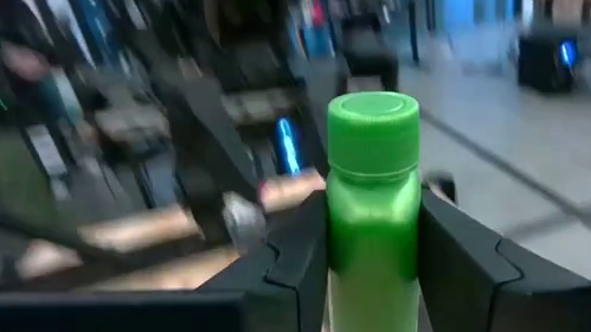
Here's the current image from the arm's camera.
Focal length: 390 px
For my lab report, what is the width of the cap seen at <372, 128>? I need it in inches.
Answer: About 0.8 inches
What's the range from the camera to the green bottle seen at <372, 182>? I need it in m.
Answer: About 0.091 metres
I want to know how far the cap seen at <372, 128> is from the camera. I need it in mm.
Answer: About 87 millimetres
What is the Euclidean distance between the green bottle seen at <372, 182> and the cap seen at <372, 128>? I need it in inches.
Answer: About 0.5 inches
